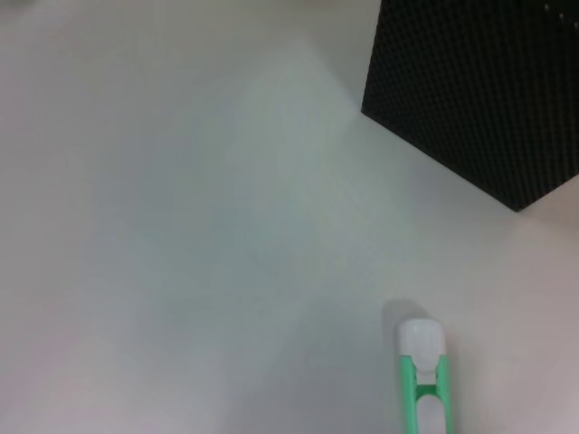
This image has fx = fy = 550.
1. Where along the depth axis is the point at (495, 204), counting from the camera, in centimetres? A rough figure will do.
Roughly 20 centimeters.
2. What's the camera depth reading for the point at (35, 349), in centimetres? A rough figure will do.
Close to 20 centimeters.
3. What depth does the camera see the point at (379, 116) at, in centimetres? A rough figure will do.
About 21 centimeters from the camera.
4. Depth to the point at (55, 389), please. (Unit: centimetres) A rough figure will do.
The point at (55, 389) sits about 20 centimeters away.
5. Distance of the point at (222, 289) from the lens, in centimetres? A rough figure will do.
20 centimeters or so.
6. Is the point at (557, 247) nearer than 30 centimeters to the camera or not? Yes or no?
Yes.
